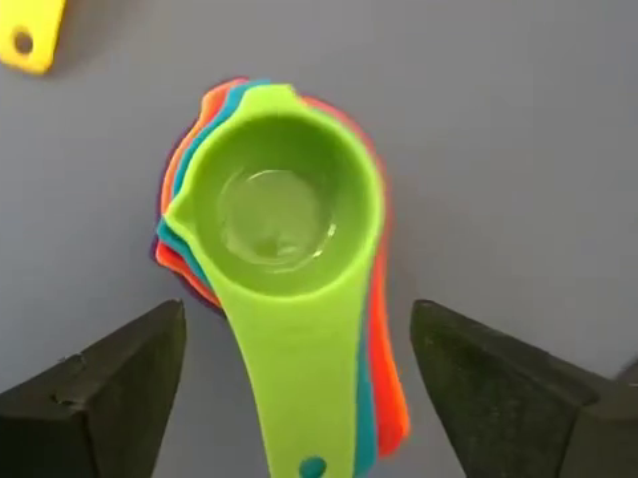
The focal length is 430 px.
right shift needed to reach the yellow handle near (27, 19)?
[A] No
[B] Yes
A
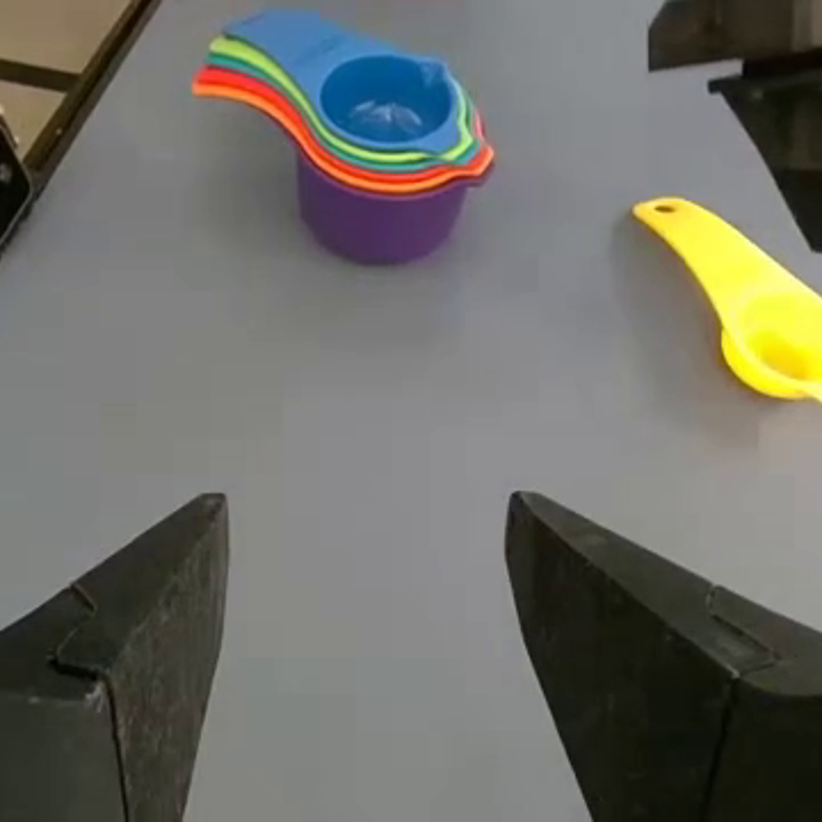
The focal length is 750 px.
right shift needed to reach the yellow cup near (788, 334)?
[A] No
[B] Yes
B
